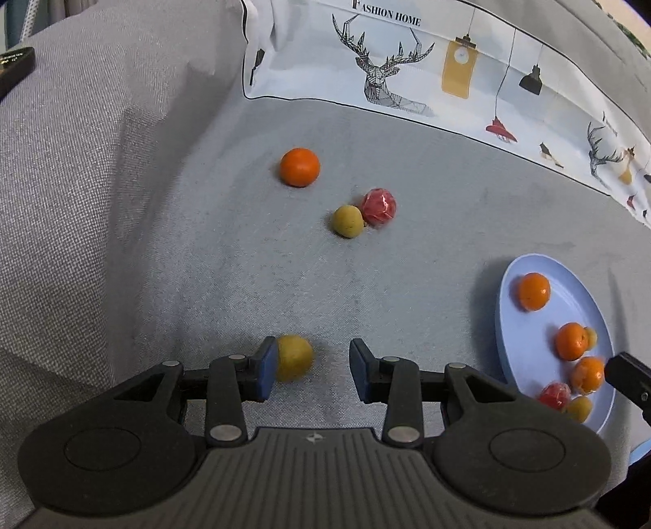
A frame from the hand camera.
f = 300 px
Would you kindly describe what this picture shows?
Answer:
A black robotic gripper is over a grey cloth with several small round fruits scattered on it, a light blue plate of fruit at the right, and a white printed cloth at the top.
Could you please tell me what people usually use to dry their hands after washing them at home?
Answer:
A towel.
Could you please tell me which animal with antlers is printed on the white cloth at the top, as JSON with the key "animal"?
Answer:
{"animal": "deer"}
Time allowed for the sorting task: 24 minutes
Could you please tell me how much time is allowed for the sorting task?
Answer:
The sorting task is allowed 24 minutes.
For the surface at [101, 307] and the smaller yellow-green fruit @ [347, 221], whose distance to the camera is larger?
Answer:
The smaller yellow-green fruit @ [347, 221].
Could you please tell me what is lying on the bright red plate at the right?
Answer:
The plate is light blue; it holds fruit.
